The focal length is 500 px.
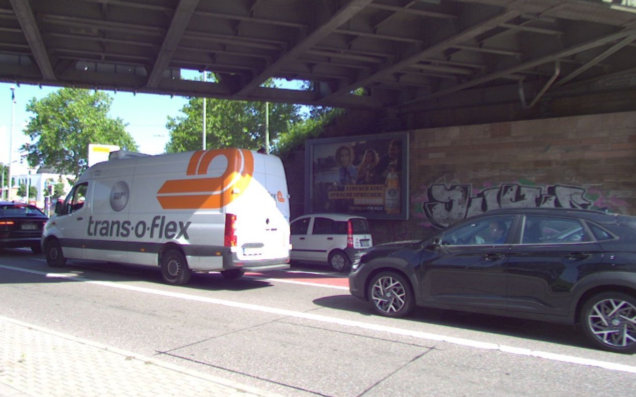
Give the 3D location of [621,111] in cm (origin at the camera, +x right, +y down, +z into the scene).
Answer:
(865, -244, 1571)

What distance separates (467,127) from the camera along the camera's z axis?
16.1 m

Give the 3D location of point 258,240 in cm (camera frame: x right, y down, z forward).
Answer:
(-112, 75, 915)

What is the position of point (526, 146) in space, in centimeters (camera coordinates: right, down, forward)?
(593, -146, 1531)

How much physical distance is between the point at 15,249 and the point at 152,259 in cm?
762

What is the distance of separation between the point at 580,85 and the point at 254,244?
1138 centimetres

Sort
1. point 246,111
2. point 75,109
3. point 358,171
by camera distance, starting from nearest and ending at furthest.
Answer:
point 358,171 < point 246,111 < point 75,109

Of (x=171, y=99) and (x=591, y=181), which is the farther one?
(x=171, y=99)

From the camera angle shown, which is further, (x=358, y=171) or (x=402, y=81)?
(x=358, y=171)

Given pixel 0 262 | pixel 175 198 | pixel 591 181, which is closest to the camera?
pixel 175 198

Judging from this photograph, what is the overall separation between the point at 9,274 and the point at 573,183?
14.6 m

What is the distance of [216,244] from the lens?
8851mm

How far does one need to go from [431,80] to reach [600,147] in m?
4.93

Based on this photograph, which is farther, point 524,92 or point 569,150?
point 524,92

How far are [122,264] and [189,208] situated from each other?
2.42 m

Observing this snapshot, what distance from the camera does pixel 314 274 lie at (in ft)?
41.8

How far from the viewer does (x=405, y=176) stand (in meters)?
16.7

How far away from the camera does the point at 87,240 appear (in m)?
10.9

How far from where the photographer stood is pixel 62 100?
148 ft

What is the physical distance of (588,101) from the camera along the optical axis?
52.9 ft

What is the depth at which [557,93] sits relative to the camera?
16.2 meters

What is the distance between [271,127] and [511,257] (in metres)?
27.3

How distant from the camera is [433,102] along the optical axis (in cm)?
1801
